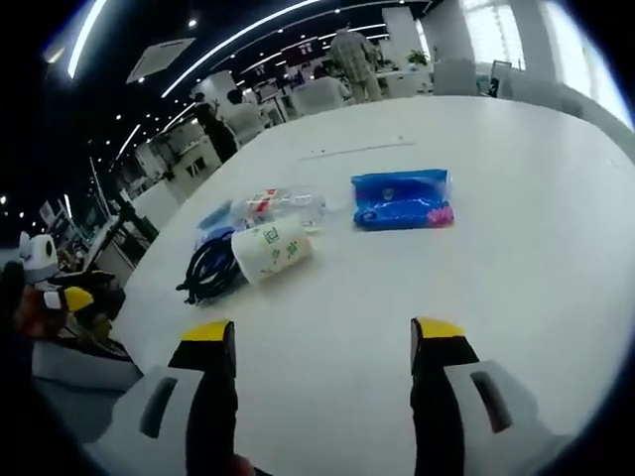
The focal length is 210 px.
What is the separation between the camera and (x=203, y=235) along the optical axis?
375 mm

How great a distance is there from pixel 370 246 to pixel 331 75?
2414mm

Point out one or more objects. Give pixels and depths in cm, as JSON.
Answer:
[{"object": "blue packet", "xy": [402, 198], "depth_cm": 25.7}]

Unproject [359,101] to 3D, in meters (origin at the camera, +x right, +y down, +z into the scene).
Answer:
(0.486, -1.679, 2.234)

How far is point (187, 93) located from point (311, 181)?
19.775 feet

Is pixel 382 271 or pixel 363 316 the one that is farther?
pixel 382 271

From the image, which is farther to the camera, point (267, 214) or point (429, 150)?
point (429, 150)

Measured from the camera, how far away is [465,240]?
0.20 m

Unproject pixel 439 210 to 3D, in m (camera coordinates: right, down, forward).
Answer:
(0.144, -0.029, 0.227)

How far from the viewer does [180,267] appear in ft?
1.15

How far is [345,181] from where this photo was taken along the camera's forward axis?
36.5 cm

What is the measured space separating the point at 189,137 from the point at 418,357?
20.881 feet

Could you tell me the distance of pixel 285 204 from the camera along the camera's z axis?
28.7 centimetres

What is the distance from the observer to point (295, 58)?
222.7 centimetres

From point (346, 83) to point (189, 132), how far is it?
15.413 ft

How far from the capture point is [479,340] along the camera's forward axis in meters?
0.12

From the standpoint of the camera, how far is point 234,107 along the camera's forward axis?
7.570ft
